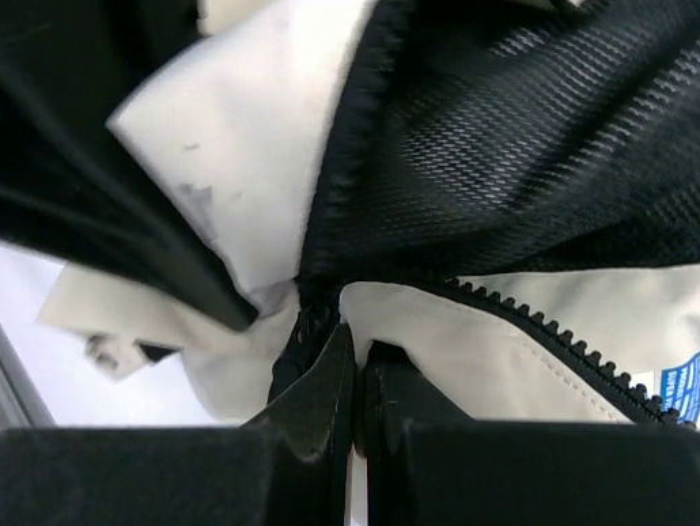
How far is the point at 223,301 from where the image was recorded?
0.511 feet

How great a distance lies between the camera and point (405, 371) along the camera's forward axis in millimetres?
103

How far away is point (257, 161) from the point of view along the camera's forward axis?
12.1 cm

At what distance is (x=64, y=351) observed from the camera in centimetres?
27.8

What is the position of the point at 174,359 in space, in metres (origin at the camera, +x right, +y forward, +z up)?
(-0.088, 0.265, -0.047)

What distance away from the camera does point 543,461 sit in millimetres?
32

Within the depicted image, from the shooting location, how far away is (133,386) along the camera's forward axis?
26.6cm

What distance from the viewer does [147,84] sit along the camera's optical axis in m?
0.113

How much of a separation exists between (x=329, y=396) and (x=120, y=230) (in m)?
0.077

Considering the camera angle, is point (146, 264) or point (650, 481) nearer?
point (650, 481)

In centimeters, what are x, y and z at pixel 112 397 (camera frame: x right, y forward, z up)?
(-12.0, 26.8, -6.7)

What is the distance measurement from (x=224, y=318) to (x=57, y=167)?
2.41 inches

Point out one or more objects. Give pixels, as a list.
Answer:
- small blue label (687, 382)
- zipper (317, 317)

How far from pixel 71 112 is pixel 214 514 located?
9.5 cm

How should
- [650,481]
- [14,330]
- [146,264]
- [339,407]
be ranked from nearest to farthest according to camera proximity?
[650,481] < [339,407] < [146,264] < [14,330]

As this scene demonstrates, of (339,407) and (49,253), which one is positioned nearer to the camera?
(339,407)

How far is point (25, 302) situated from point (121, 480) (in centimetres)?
30.4

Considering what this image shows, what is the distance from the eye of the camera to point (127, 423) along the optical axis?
26.3cm
